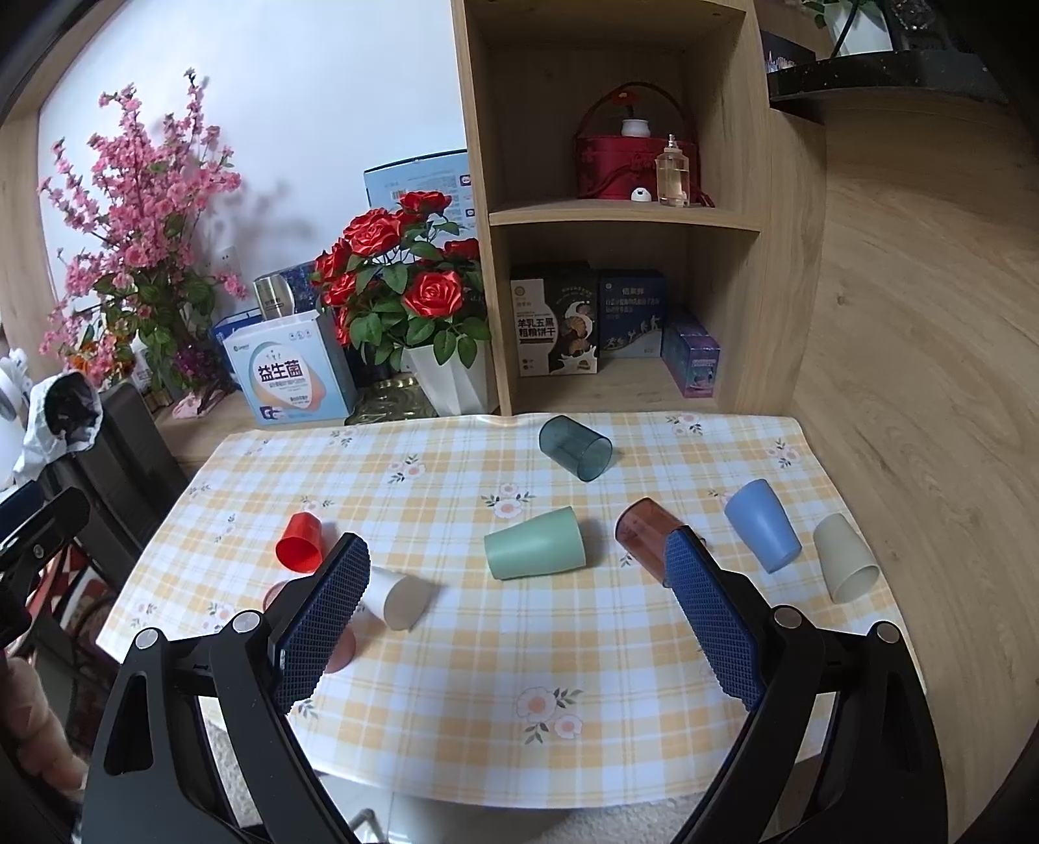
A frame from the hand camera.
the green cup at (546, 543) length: 10.4 cm
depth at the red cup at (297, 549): 48.0 cm
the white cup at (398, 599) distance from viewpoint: 38.5 cm
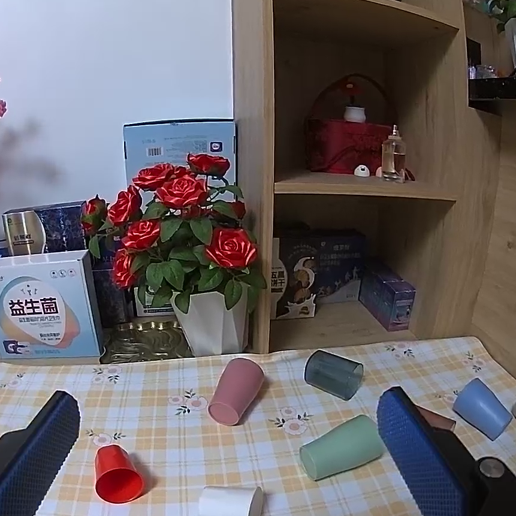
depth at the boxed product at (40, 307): 74.1 cm
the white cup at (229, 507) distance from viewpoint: 37.1 cm
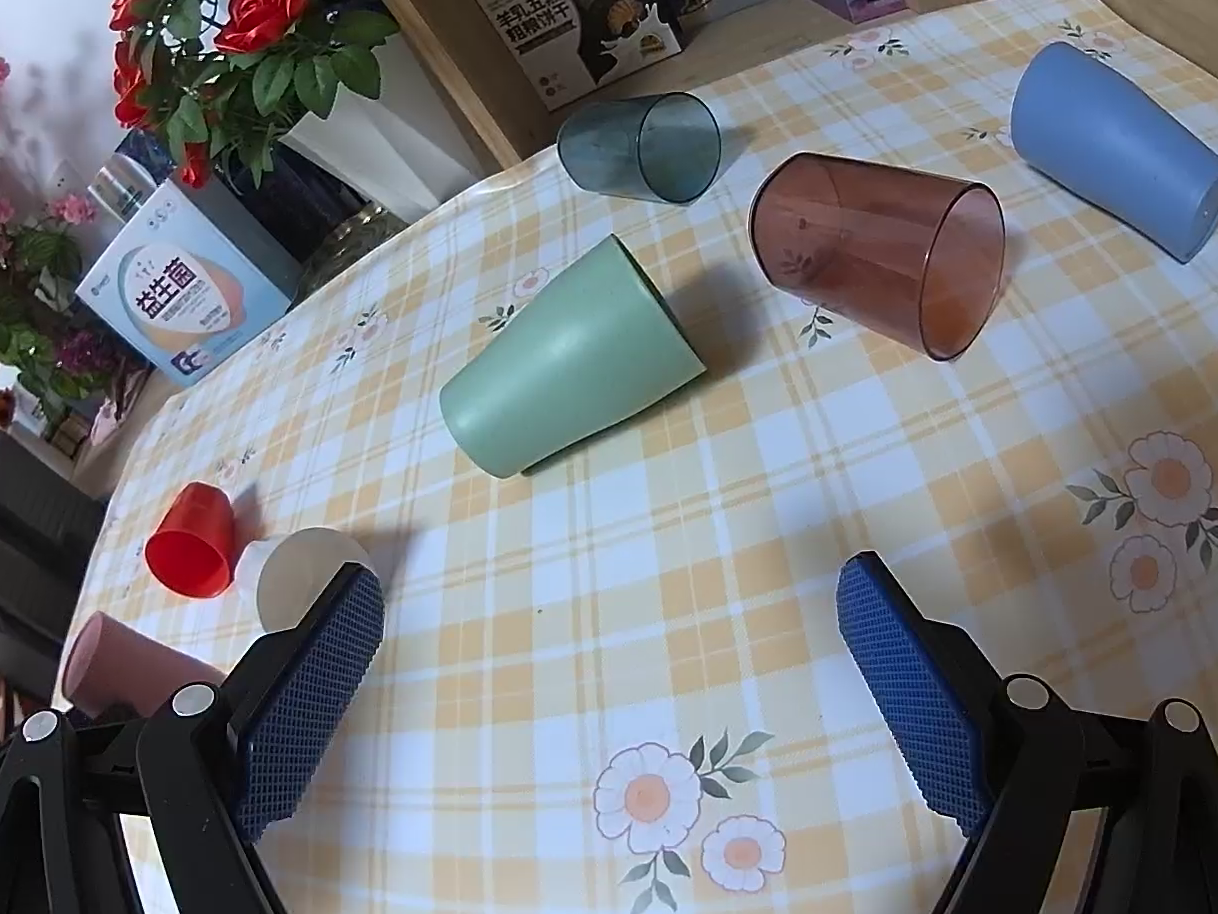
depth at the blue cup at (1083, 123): 19.1 cm
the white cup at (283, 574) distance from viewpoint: 24.7 cm
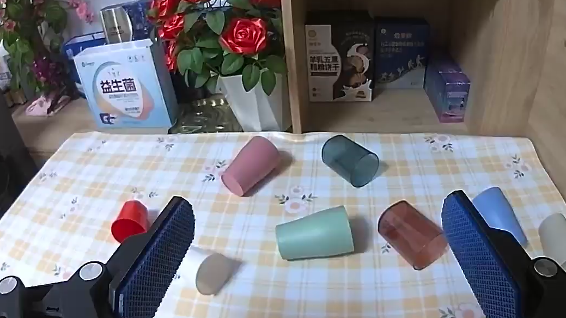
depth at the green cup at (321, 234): 44.9 cm
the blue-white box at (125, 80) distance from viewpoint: 79.0 cm
